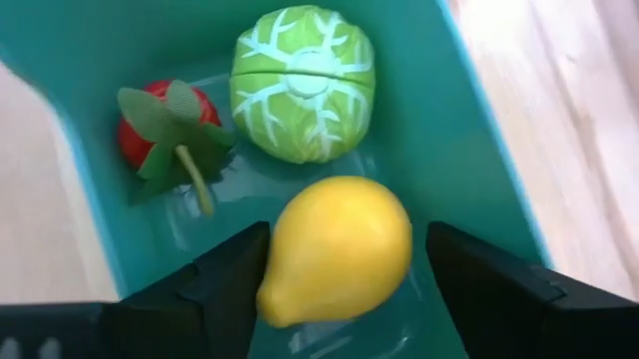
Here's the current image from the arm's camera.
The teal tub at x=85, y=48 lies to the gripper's left.
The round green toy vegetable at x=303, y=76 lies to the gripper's left.
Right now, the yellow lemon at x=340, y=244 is 2.3 centimetres from the gripper tips.
